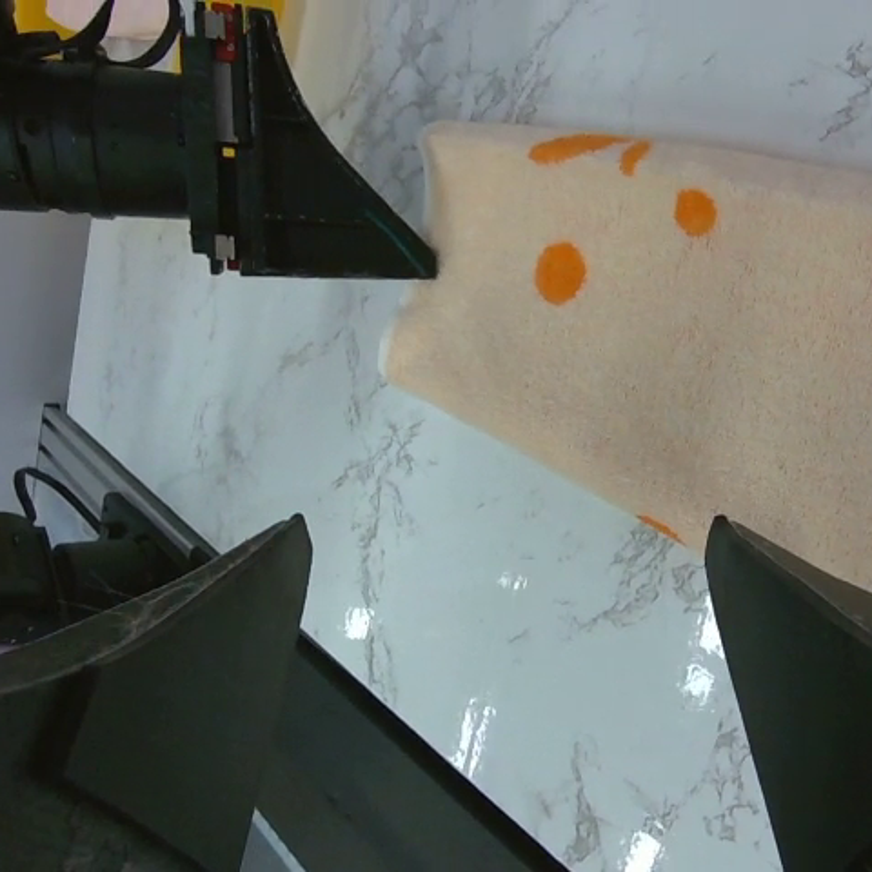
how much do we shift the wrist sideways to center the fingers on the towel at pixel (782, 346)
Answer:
right by 87 mm
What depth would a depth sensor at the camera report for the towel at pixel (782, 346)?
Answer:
around 223 mm
